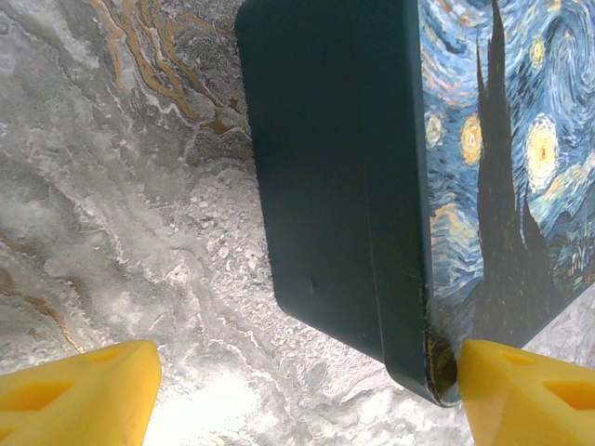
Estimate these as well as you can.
I'd like the distance from the camera to the box at x=335, y=186.
1) 99 mm
2) 65 mm
3) 28 mm
4) 43 mm
1
How far away does the spot at pixel x=378, y=111 sit from the point where this was shot?
1) 346 mm
2) 39 mm
3) 167 mm
4) 81 mm
4
In terms of distance to the camera, which is greater: the spot at pixel x=503, y=414 or the spot at pixel x=501, y=209?
1) the spot at pixel x=501, y=209
2) the spot at pixel x=503, y=414
1
Estimate the distance that separates the spot at pixel x=503, y=414 and the box at x=335, y=186.
1) 64 mm
2) 471 mm
3) 124 mm
4) 242 mm
1
Estimate how far from the lens the spot at pixel x=385, y=76 is.
1) 77 mm
2) 143 mm
1
does the spot at pixel x=278, y=155 exceed 220 mm in distance from the camera
1) No
2) Yes
1
Give the depth of the spot at pixel x=177, y=331 relative to the camera.
1) 59 mm
2) 125 mm
3) 265 mm
2
What distance separates the spot at pixel x=270, y=133 from the camera?
1) 123 mm
2) 62 mm
3) 241 mm
4) 473 mm
1
